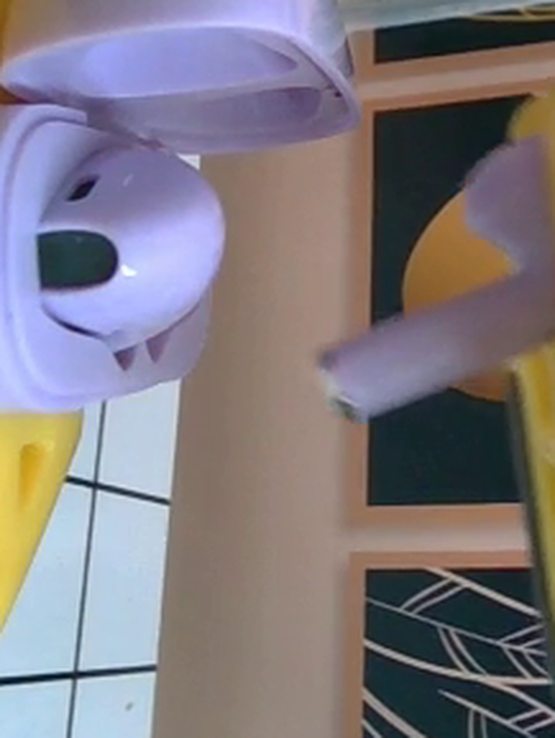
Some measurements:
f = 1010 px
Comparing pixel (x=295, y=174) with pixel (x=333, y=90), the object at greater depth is pixel (x=295, y=174).
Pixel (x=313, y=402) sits 74.5 cm from the camera.
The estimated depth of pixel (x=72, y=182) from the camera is 6.3 cm.
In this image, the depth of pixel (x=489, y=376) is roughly 70.5 cm.
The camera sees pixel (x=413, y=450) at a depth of 71.3 cm.
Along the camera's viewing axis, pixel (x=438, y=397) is 71.5 cm out.
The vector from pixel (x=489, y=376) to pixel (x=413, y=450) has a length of 7.5 cm.
